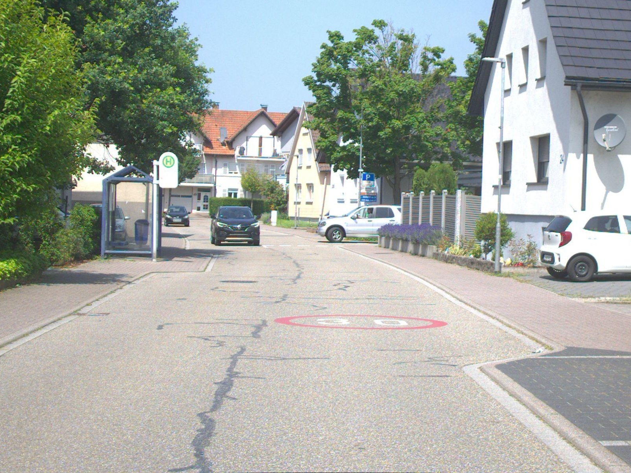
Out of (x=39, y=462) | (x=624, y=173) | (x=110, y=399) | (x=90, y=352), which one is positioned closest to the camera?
(x=39, y=462)

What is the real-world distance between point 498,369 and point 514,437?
12.1ft

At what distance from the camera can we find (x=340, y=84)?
70.3 m

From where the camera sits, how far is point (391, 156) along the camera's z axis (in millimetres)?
68454

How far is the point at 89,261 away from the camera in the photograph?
108 feet

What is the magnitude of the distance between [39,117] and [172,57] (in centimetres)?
1865

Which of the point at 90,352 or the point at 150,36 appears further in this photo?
the point at 150,36

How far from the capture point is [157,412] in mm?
10247

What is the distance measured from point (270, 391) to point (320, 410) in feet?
3.61

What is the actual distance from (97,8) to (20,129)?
14.8m

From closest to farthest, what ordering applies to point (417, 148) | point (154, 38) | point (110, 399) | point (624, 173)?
point (110, 399), point (624, 173), point (154, 38), point (417, 148)

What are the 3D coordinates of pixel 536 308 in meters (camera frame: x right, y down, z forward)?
(3.52, 1.13, 21.55)

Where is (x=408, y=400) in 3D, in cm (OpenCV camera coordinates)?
(76, 134, 1110)

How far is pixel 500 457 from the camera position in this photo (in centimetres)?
859

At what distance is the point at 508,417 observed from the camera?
33.4 feet

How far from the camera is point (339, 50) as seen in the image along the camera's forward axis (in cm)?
6754

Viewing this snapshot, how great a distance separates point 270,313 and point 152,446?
1116 cm

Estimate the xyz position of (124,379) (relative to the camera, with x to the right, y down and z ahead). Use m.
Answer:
(-1.72, 1.28, 12.21)

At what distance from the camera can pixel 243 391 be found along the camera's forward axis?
1134 centimetres

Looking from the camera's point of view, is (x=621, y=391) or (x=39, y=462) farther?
(x=621, y=391)

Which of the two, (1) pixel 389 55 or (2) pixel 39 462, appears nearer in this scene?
(2) pixel 39 462

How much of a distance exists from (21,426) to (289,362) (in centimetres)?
458

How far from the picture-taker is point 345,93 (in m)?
69.8
